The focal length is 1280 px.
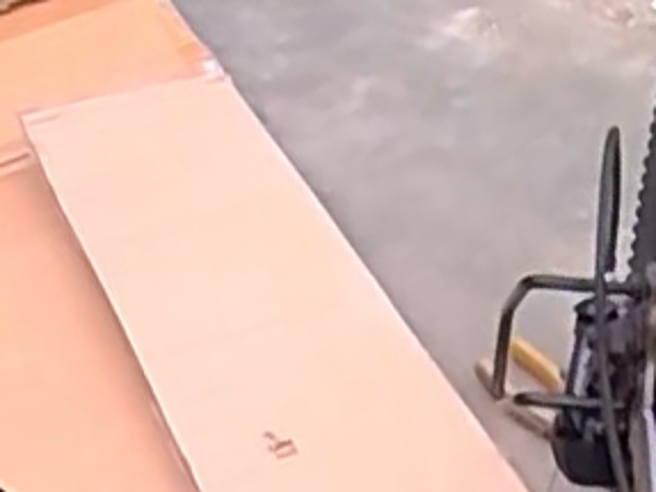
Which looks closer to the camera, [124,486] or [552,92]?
[124,486]

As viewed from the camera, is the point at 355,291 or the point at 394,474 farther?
the point at 355,291

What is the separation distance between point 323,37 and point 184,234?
35.4 cm

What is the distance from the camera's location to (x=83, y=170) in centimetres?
107.4

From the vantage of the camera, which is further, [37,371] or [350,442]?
[37,371]

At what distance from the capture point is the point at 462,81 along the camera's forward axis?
1.20 meters

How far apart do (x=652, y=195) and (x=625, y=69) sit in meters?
0.43

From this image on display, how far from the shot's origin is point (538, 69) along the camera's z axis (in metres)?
1.21

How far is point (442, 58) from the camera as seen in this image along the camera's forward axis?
1238 millimetres

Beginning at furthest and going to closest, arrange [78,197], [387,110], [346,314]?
[387,110] > [78,197] > [346,314]

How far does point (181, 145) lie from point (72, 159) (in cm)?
9.3

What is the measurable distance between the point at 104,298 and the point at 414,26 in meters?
0.47

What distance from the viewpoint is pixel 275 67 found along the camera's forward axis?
4.069 ft

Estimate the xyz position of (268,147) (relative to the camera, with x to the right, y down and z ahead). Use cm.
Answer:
(-5.0, -8.3, 108.4)

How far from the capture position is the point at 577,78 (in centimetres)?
118.4

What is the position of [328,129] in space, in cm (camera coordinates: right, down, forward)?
(0.0, -10.4, 115.2)

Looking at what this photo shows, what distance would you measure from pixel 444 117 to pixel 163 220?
0.945 ft

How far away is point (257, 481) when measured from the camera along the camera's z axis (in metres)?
0.84

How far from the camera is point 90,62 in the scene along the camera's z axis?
120.5cm

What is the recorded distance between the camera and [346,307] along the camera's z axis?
0.94 meters

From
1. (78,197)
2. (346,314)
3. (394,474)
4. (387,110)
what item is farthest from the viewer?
(387,110)

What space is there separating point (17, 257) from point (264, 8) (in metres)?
0.42

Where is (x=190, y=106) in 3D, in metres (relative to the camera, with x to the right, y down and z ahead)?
(-0.121, -0.123, 1.133)
